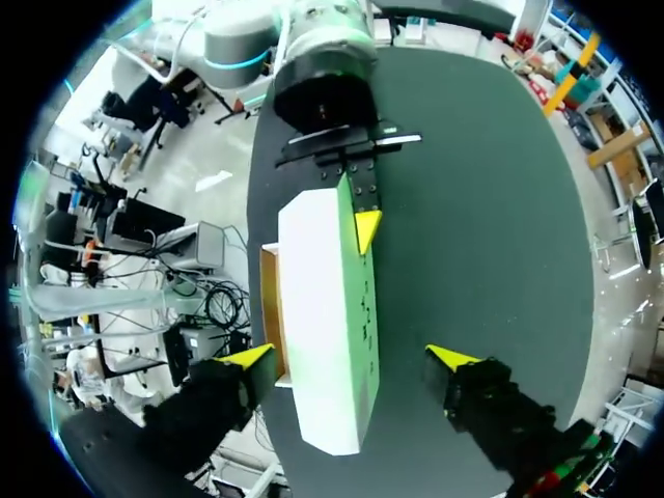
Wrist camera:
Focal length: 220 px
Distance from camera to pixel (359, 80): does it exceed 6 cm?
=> yes
